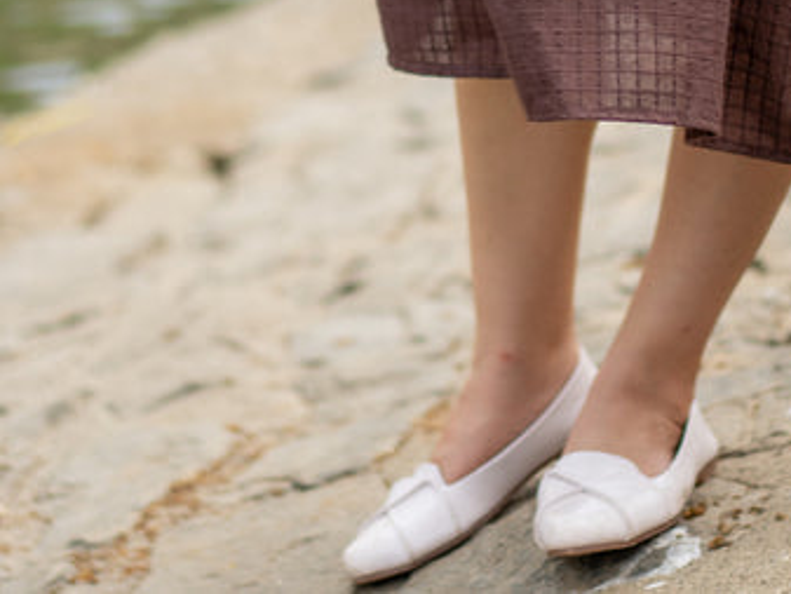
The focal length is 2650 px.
depth to the white flat shoe seen at 465,498: 1.72 m
